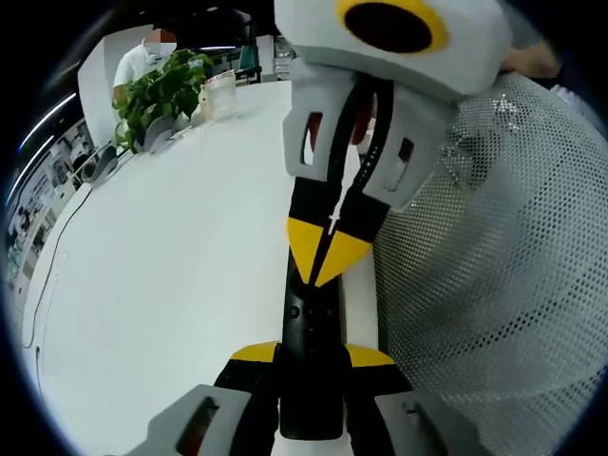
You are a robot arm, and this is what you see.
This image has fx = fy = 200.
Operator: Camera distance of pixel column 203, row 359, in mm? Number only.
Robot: 116
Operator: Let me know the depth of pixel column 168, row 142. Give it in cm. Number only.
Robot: 37.5
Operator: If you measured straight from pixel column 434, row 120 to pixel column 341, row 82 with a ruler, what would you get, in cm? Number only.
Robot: 4.6
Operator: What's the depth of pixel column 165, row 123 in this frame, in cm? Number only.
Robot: 33.5
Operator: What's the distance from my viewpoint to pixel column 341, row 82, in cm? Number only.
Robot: 6.9
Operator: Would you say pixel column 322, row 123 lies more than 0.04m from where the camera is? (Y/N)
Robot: Y
